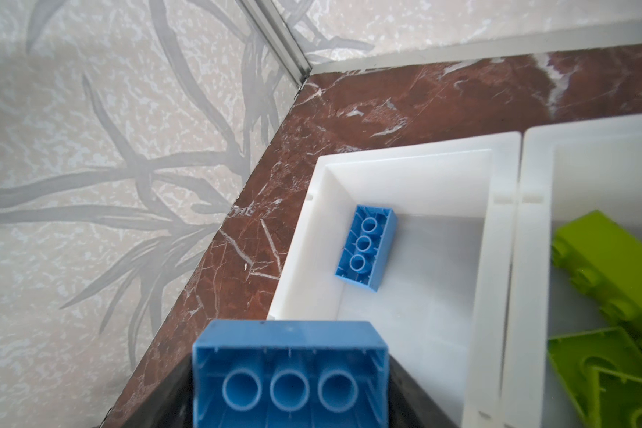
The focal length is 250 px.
[request] A list of the two items meant to run from left to right was accidentally written right to left. Which item heads that mistaken list, the lime green lego at (576,250) or the blue lego at (373,228)?
A. the lime green lego B. the blue lego
[reply] A
[request] If this photo were printed on thin paper and held up to a light, would the lime green lego at (576,250) look to the right or left of the blue lego at (373,228) when seen from the back?
A. right B. left
[reply] B
